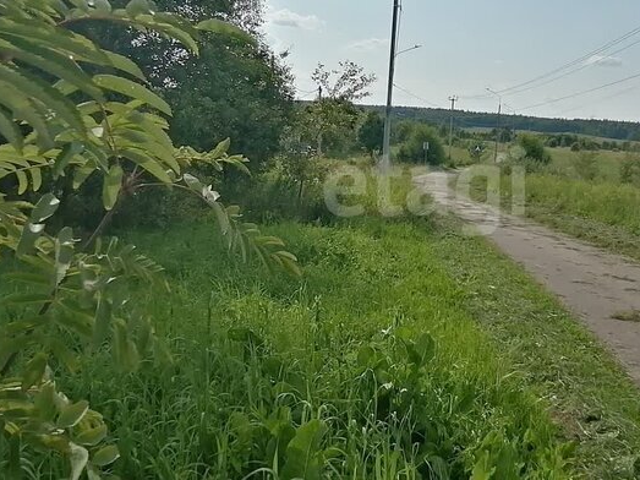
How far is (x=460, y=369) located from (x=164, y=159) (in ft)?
9.51

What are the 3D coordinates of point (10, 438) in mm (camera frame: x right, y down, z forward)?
(-478, 312, 1190)

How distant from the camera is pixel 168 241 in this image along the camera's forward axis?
8081mm

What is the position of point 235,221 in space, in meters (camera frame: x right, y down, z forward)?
(-0.16, -0.04, 1.40)

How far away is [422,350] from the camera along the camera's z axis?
11.9ft

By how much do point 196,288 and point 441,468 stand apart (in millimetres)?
3141

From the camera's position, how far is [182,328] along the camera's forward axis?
396cm

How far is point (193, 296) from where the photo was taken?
5029 mm

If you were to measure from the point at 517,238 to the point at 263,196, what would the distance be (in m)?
4.33

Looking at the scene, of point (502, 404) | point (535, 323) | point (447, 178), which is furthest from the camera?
point (447, 178)

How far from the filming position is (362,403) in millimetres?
3182

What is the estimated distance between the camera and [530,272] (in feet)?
27.4

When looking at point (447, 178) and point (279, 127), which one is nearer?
point (279, 127)

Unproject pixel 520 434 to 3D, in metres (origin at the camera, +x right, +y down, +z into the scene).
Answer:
(0.93, 0.90, 3.17)

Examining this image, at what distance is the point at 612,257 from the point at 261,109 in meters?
5.88

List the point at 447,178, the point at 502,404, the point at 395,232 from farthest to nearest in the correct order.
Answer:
1. the point at 447,178
2. the point at 395,232
3. the point at 502,404

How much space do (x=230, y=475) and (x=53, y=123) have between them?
1.88m

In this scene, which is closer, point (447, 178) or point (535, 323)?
point (535, 323)

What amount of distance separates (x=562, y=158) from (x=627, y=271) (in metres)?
29.0

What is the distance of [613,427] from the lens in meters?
3.51

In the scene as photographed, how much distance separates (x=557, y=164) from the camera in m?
32.0

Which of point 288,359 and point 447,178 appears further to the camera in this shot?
point 447,178

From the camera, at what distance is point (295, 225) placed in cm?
974
